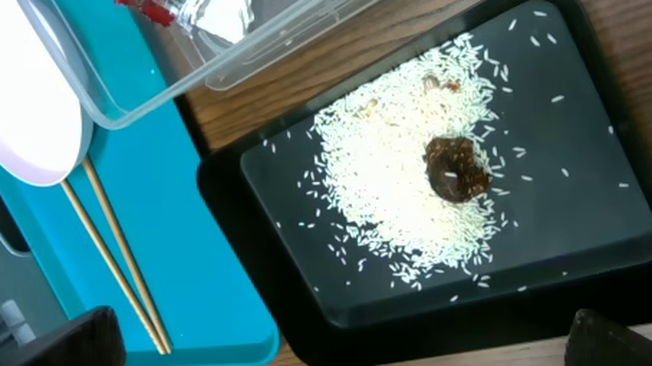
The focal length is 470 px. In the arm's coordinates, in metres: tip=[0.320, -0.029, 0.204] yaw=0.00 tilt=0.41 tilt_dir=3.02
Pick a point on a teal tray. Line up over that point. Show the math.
Teal tray: pixel (223, 330)
Spot straight below the gripper: (485, 101)
Offset right in the image ~ -0.217 m
Offset up in the image ~ -0.251 m
Image right, in the arm's axes = (cos(yaw), sin(yaw)) = (cos(0.00), sin(0.00)) = (1.000, 0.000)
Image up, in the arm's axes = (-sin(yaw), cos(yaw)) = (0.000, 1.000)
Move = offset right * image right + offset up * image up = -0.217 * (1.000, 0.000) + (-0.251) * (0.000, 1.000) = (-0.217, -0.251) m
New position = tip + move = (0.320, -0.029) + (-0.217, -0.251) = (0.103, -0.280) m
Distance to move = sqrt((-0.217)**2 + (-0.251)**2) = 0.332 m
Already lined up (within 0.02 m)? 0.332 >= 0.02, so no
